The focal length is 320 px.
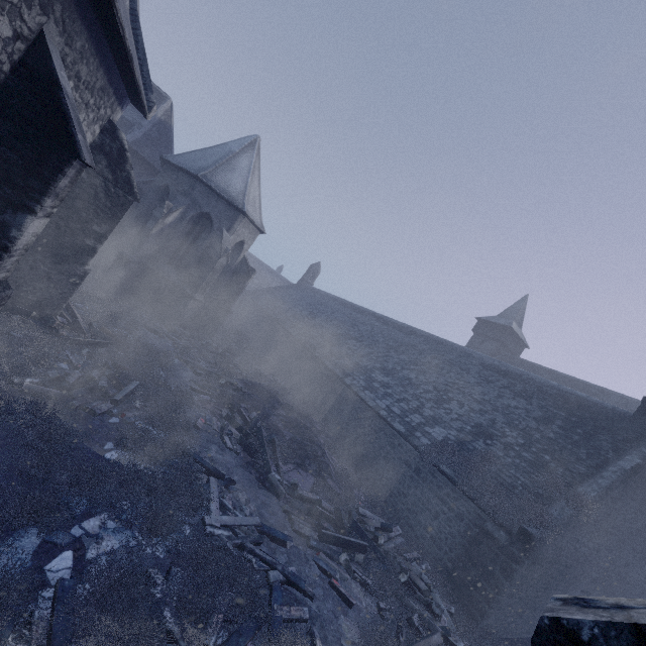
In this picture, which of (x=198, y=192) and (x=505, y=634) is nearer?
(x=505, y=634)

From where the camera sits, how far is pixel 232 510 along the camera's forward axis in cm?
723

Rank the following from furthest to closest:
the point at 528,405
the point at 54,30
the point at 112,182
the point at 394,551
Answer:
the point at 528,405 → the point at 394,551 → the point at 112,182 → the point at 54,30

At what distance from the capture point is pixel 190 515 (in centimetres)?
596

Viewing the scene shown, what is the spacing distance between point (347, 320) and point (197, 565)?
86.5ft

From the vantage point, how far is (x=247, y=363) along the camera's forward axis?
19.3 meters

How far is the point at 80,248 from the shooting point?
9227 mm

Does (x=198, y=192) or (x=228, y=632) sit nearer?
(x=228, y=632)

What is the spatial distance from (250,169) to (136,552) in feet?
61.4

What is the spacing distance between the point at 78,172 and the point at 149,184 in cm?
1397

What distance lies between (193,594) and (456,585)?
27.8 feet

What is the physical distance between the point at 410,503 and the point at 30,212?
542 inches

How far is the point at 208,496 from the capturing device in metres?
6.95

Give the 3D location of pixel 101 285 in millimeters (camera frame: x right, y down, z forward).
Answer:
(-10498, -1794, 15305)

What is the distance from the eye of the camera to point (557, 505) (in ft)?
32.4

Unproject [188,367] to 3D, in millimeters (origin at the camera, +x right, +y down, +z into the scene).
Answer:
(-5821, 1940, 13953)

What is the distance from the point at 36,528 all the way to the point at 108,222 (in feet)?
25.9

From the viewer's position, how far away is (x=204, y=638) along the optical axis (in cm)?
441

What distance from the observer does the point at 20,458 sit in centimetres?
520

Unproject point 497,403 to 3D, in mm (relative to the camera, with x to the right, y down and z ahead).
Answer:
(8347, 3847, 15484)

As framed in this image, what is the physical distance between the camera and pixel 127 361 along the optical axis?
10.2m

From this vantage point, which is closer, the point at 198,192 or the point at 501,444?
the point at 501,444

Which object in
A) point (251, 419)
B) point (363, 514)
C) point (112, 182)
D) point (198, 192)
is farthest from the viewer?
point (198, 192)
